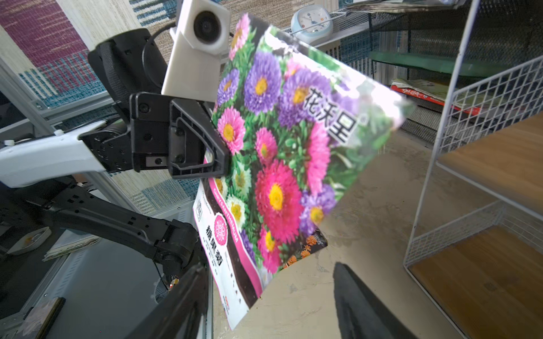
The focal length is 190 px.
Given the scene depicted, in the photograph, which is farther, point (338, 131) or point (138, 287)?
point (138, 287)

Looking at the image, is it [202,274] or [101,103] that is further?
[101,103]

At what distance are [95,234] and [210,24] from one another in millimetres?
408

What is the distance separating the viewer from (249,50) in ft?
0.356

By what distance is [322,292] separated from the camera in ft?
1.238

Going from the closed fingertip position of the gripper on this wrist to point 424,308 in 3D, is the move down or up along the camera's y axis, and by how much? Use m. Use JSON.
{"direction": "down", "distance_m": 0.168}

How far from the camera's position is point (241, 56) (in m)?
0.115

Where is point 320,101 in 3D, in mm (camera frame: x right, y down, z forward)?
(21, -24, 75)

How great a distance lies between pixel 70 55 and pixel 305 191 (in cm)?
69.4

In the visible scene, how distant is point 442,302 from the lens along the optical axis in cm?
30.7

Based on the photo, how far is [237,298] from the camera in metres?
0.126

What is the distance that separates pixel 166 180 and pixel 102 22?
1.447 ft

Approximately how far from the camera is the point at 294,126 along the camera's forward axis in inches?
3.40

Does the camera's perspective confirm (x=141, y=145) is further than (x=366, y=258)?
No

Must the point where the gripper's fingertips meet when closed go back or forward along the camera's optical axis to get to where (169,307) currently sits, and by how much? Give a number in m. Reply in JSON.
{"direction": "back", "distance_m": 0.028}

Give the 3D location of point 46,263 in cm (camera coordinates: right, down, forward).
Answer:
(-78.0, 31.4, 66.9)

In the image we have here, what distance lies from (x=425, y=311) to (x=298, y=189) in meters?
0.397

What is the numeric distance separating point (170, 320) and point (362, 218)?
49.4 cm

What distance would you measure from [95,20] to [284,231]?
659 mm

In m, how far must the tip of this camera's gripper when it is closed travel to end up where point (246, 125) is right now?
0.077

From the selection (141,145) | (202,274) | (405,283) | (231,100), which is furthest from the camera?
(405,283)

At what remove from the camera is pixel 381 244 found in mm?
417

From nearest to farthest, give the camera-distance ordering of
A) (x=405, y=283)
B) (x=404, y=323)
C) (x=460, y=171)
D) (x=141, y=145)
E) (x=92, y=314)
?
(x=141, y=145) → (x=460, y=171) → (x=404, y=323) → (x=405, y=283) → (x=92, y=314)

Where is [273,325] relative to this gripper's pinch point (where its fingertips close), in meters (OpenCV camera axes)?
(0.010, 0.227, 0.263)

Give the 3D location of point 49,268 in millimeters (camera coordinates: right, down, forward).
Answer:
(-747, 320, 649)

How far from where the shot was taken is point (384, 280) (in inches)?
14.26

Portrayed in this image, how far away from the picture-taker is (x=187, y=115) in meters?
0.144
